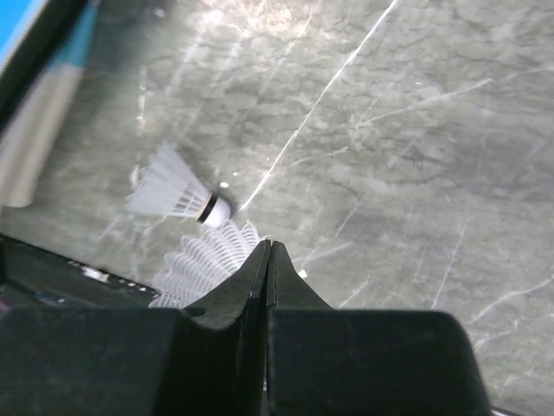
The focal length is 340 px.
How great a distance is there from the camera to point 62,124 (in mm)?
310

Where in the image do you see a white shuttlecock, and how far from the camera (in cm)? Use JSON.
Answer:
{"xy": [201, 267], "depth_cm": 33.0}

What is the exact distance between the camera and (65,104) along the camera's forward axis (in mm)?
291

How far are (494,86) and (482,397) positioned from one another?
0.257 metres

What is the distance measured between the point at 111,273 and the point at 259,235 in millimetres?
175

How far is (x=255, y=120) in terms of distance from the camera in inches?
10.72

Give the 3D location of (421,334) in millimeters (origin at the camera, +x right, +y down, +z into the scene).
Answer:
(13, 12, 32)

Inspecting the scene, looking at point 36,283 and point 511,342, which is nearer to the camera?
point 511,342

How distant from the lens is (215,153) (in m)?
0.289

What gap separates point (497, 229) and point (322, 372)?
0.925 feet

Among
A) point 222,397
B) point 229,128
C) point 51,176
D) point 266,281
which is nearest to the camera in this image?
point 222,397

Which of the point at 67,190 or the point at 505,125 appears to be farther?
the point at 67,190

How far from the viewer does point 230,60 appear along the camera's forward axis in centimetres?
26.1

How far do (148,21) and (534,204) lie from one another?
12.81 inches

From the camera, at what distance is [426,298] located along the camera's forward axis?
293 mm

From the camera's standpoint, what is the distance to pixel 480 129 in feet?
0.789

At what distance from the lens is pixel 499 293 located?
10.93 inches

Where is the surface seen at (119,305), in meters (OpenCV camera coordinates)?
(-0.178, 0.108, 0.368)
